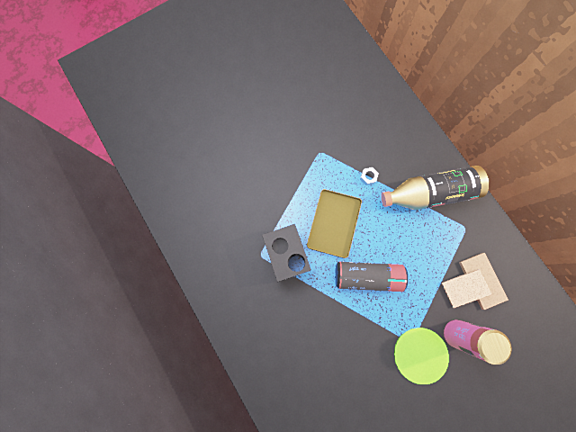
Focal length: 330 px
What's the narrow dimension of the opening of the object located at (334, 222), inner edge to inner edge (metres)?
0.086 m
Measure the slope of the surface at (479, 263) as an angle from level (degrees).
0°
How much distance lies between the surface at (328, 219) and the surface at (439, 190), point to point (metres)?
0.223 m
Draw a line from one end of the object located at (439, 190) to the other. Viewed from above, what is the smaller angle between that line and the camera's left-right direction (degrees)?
11°
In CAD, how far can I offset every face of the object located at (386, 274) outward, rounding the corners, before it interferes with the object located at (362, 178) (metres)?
0.167 m
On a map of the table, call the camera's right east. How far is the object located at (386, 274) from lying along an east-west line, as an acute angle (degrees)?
3°
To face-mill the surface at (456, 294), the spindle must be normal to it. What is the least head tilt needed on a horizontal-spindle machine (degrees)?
79°
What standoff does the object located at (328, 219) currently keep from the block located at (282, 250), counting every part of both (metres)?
0.010 m
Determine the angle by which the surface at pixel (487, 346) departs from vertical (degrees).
90°
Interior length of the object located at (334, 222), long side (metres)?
0.128 m
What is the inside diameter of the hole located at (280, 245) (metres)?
0.031 m
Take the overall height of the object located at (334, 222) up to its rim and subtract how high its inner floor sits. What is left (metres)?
0.011 m
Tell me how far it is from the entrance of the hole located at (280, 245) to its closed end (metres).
0.018 m
